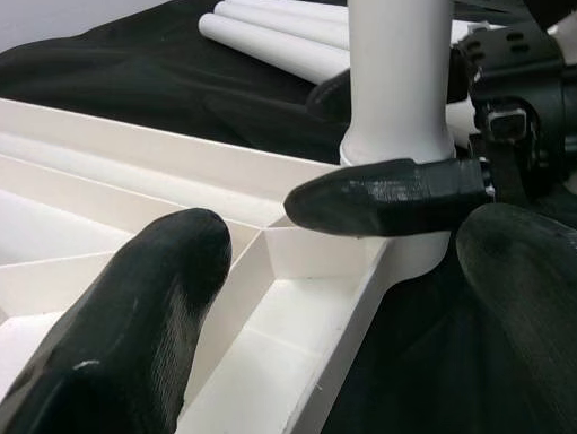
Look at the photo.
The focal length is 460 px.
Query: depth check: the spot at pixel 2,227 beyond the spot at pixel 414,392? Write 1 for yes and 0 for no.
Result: 1
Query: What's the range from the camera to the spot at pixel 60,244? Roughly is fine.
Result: 0.26 metres or so.
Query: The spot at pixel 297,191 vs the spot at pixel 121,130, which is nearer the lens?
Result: Closer: the spot at pixel 297,191
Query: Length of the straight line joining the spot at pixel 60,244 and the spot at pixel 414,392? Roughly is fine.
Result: Around 0.20 metres.
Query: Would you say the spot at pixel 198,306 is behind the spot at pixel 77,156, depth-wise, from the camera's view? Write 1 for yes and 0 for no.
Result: 0
